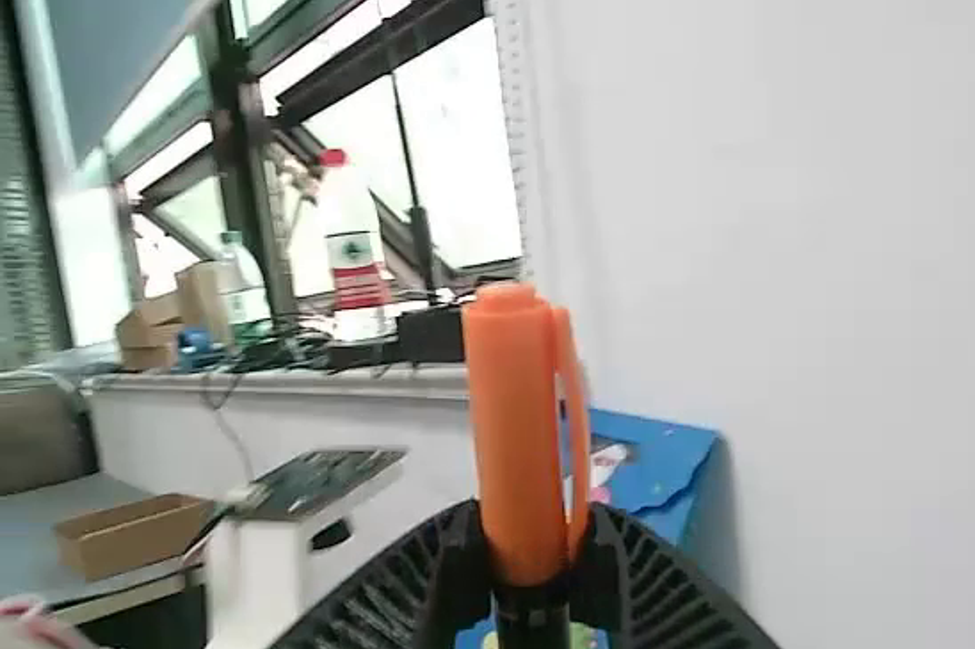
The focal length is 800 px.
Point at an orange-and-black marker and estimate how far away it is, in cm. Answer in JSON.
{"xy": [516, 338], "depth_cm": 11.5}
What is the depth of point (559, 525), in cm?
12.4
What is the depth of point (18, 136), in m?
2.164
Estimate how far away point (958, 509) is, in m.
0.442
